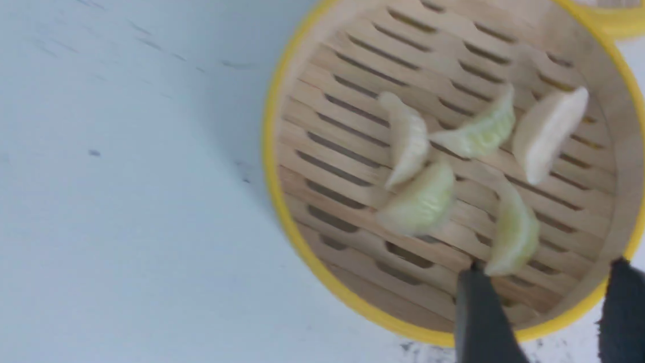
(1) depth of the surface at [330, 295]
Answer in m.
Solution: Approx. 0.342 meters.
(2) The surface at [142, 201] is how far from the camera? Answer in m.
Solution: Approx. 0.360 meters.
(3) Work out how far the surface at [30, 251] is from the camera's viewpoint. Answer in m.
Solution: Approx. 0.358 meters.
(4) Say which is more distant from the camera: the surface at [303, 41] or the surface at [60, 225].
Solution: The surface at [60, 225].
